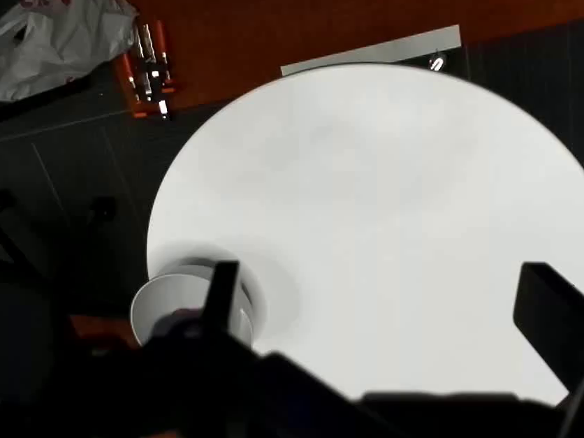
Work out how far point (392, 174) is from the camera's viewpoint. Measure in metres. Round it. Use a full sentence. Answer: The distance between the lens and point (392, 174) is 0.60 m.
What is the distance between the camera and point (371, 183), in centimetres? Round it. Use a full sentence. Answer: The estimated depth of point (371, 183) from the camera is 61 cm.
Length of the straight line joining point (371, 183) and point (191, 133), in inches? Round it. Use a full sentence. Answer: The segment joining point (371, 183) and point (191, 133) has a length of 41 in.
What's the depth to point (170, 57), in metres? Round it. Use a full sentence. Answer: Seen from the camera, point (170, 57) lies at a depth of 1.43 m.
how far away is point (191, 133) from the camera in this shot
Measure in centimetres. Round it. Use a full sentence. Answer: The distance from the camera to point (191, 133) is 155 cm.
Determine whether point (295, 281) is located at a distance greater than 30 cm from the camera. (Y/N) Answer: Y.
